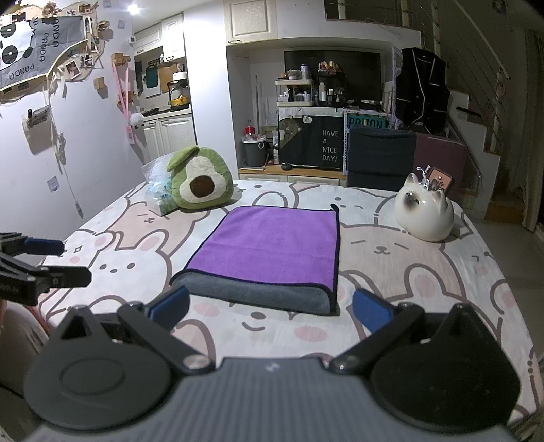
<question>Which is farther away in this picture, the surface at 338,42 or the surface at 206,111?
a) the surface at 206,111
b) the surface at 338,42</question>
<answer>a)</answer>
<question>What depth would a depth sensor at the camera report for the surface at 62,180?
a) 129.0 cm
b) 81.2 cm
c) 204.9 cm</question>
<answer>b)</answer>
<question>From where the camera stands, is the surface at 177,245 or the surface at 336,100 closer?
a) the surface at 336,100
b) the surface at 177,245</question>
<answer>b)</answer>
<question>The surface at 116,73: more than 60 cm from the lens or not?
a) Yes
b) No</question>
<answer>a)</answer>
